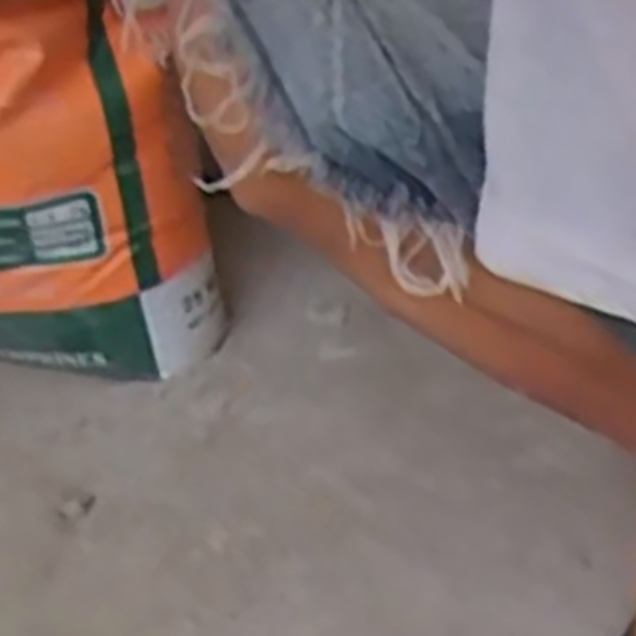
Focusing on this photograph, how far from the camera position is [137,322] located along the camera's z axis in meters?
0.770

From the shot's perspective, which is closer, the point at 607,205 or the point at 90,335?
the point at 607,205

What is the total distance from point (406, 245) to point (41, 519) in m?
0.388

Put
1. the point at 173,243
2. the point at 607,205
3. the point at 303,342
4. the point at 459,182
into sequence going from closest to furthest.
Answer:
the point at 607,205 < the point at 459,182 < the point at 173,243 < the point at 303,342

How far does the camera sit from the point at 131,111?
2.330 feet

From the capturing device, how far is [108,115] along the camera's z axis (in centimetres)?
70.5

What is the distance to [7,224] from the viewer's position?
0.720 meters

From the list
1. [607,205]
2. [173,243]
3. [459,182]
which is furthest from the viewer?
[173,243]

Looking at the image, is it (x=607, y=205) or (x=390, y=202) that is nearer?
(x=607, y=205)

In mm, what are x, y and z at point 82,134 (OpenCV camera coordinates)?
(-135, -105, 705)

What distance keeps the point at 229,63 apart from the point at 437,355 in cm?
50.1

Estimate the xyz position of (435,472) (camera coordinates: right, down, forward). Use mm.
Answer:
(72, 95, 749)

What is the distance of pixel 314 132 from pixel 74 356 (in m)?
0.455

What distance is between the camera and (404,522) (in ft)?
2.344

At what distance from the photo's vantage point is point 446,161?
14.41 inches

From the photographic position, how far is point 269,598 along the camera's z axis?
2.187 ft

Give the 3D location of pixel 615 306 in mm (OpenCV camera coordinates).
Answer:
(82, -3, 345)

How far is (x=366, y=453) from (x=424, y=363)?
94mm

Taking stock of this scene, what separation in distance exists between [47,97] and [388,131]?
1.239ft

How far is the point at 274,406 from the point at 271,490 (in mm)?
74

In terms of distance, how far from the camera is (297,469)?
2.459 feet

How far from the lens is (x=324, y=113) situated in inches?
14.24

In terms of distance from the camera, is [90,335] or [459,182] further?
[90,335]
